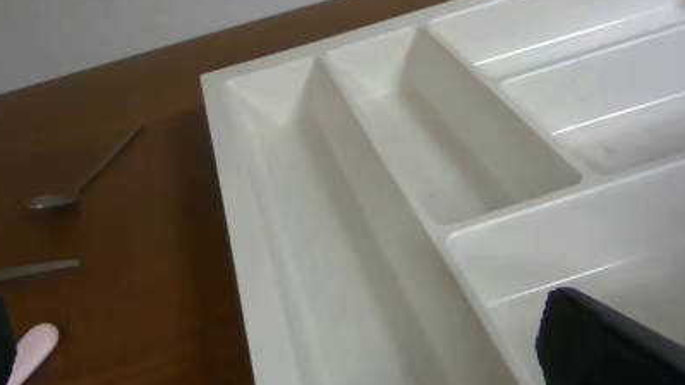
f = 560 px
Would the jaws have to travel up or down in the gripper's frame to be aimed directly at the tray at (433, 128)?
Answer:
In gripper coordinates, the vertical direction toward the tray at (433, 128) is down.
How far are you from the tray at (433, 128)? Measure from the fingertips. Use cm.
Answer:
The straight-line distance between the gripper tips and the tray is 32.5 cm.
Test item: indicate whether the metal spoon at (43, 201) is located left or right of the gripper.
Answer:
Compared with the jaws, the metal spoon at (43, 201) is off to the left.
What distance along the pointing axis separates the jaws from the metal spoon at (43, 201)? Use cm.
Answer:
Only counting the approach direction, the metal spoon at (43, 201) is forward of the fingertip plane by 28.1 cm.
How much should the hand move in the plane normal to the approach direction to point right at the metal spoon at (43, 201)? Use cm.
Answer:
The alignment correction needed for the metal spoon at (43, 201) in the gripper's own frame is 18.0 cm left and 16.7 cm down.
